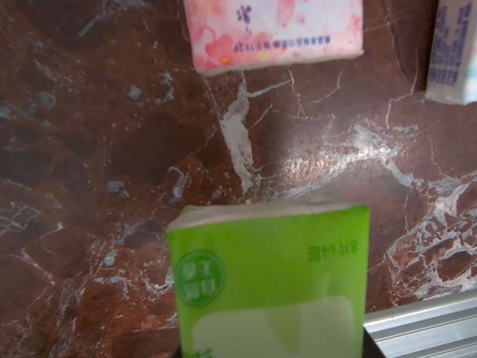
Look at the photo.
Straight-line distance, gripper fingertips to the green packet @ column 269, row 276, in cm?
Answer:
That's about 4.1 cm.
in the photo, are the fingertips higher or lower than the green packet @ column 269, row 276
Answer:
The fingertips are lower in the photo.
